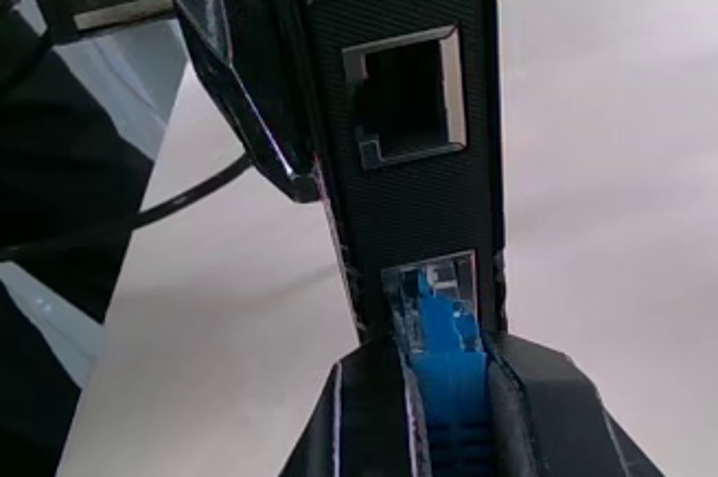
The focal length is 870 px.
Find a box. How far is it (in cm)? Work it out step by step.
Position in the image: (384, 53)
Endpoints: (306, 92), (495, 55)
Size in the image = √((495 − 306)² + (92 − 55)²) = 193 px
Actual size ≈ 1.9 cm
Distance from the camera = focal length × actual size / size in the image = 870 × 1.9 / 193 = 8.6 cm
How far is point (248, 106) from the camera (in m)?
0.10
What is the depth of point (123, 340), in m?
0.32
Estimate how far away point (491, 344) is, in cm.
8.8
